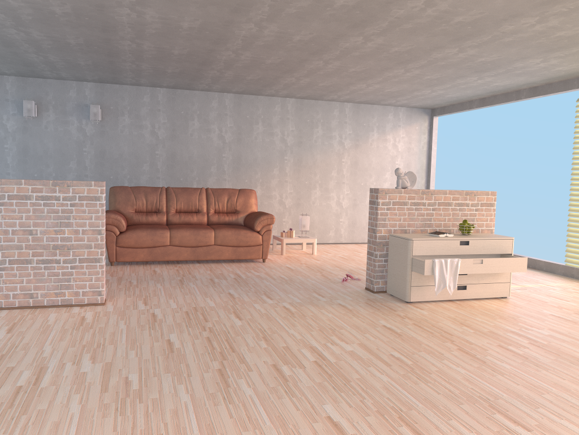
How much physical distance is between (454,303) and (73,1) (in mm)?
4199

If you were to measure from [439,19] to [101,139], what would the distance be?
17.6 feet

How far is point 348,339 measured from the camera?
357 cm

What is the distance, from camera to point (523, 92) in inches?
277

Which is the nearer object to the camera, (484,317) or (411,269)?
(484,317)

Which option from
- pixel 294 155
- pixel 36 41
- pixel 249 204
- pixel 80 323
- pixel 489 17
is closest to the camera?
pixel 80 323

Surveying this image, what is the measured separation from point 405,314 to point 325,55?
2890 millimetres

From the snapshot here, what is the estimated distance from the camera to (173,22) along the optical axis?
14.5 ft

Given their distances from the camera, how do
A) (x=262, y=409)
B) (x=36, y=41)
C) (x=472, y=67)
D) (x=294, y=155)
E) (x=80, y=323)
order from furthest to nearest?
(x=294, y=155), (x=472, y=67), (x=36, y=41), (x=80, y=323), (x=262, y=409)

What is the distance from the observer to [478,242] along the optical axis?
4841 mm

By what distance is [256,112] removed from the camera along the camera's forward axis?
27.1 feet

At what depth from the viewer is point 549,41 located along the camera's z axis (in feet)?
15.3

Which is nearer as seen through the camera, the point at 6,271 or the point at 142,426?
the point at 142,426

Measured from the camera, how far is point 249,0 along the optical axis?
383 centimetres

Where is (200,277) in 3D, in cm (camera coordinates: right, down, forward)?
(-99, 67, 559)

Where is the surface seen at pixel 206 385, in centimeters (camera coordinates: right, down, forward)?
(-45, 91, 272)

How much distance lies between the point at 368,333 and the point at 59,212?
2.68m

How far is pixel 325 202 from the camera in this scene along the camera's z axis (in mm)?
8746

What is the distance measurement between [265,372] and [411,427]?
3.06ft

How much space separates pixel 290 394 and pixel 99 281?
2.35 meters

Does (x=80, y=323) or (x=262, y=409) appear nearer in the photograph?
(x=262, y=409)

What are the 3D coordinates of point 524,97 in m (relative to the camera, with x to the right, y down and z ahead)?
(3.29, -1.68, 7.01)

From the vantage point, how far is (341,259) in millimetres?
7202
